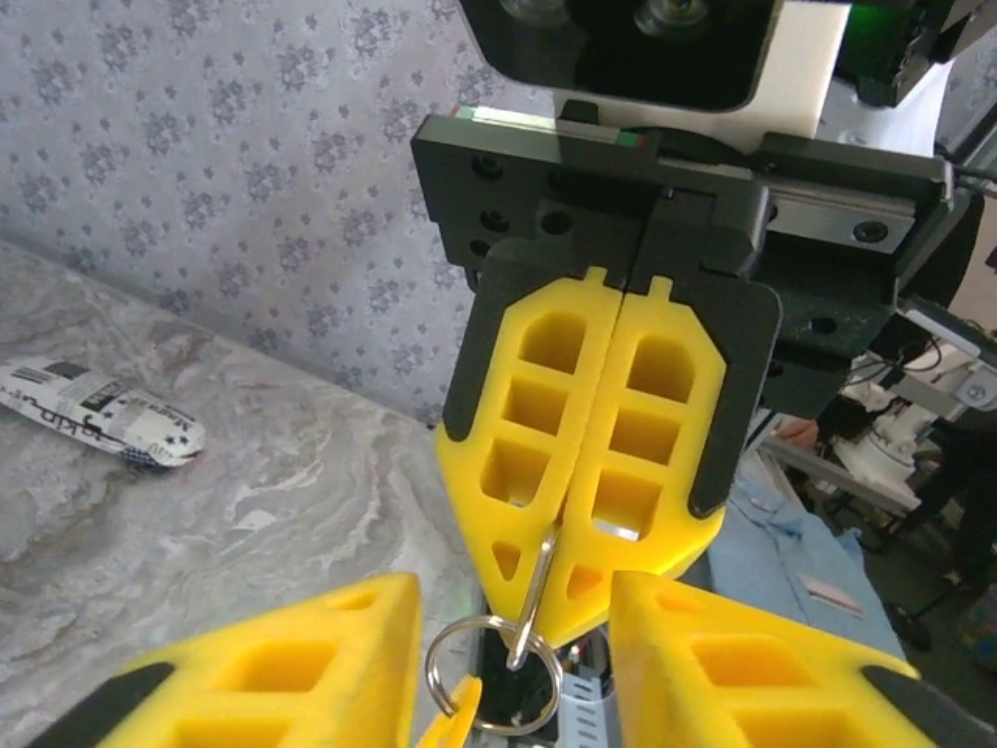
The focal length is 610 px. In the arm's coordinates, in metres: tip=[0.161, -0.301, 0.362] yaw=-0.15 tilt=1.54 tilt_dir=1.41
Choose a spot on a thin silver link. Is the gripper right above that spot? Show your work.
Thin silver link: at (539, 580)
Spot straight below the gripper: (495, 634)
Error right in the image ~ 0.005 m
Error up in the image ~ 0.008 m
Image right, in the arm's axes = (cos(yaw), sin(yaw)) = (cos(-0.15), sin(-0.15)) = (0.989, -0.149)
Image up, in the arm's axes = (-sin(yaw), cos(yaw)) = (0.149, 0.989)
Move = error right * image right + error up * image up = 0.005 * (0.989, -0.149) + 0.008 * (0.149, 0.989) = (0.006, 0.007) m
New position = tip + move = (0.161, -0.301) + (0.006, 0.007) = (0.167, -0.294) m
Distance to move = sqrt(0.006**2 + 0.007**2) = 0.009 m
Lined up (within 0.02 m)? 0.009 < 0.02, so yes
